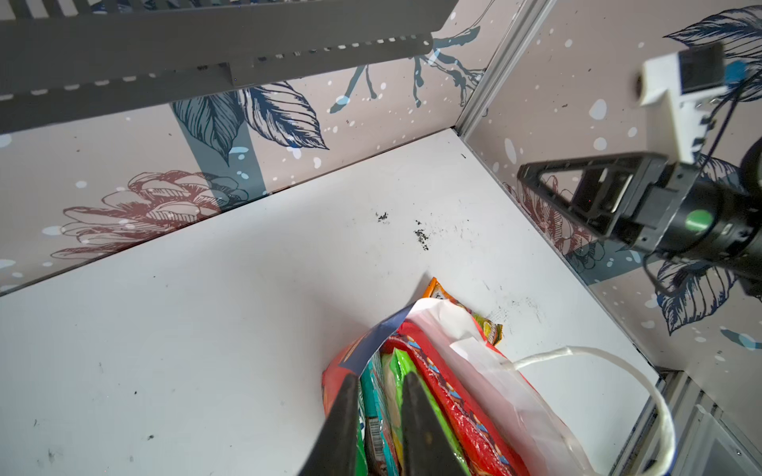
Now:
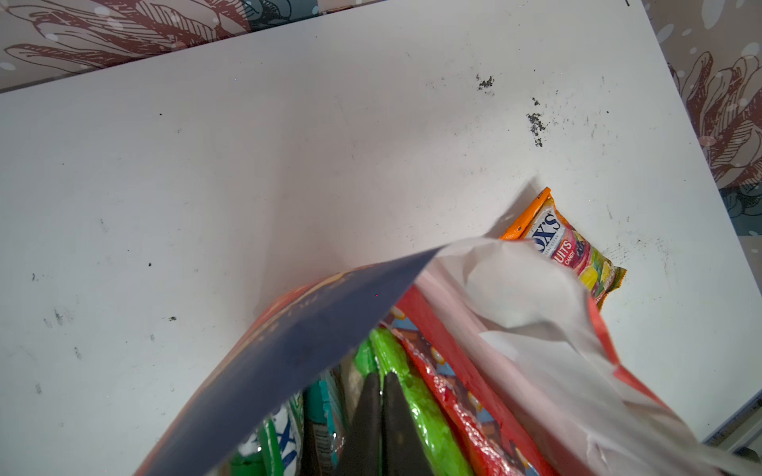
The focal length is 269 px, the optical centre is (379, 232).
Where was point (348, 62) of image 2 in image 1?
[288, 220]
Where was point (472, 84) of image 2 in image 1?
[374, 219]
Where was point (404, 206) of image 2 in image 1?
[336, 309]
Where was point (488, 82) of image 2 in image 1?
[384, 216]
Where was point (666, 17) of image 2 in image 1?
[493, 159]
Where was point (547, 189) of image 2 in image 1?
[434, 278]
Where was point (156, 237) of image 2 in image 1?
[143, 369]
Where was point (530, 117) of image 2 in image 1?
[416, 232]
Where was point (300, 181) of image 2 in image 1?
[257, 305]
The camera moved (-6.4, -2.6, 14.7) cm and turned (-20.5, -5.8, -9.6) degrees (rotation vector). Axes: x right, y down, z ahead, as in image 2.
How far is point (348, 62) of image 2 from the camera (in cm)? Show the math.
Match in image 1: (288, 220)
Lens distortion: small, but non-square pixels can throw off triangulation
Depth by eye ≈ 33.6 cm
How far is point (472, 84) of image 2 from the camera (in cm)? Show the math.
Match in image 1: (374, 219)
Lens distortion: small, but non-square pixels can throw off triangulation
Depth by eye ≈ 36.7 cm
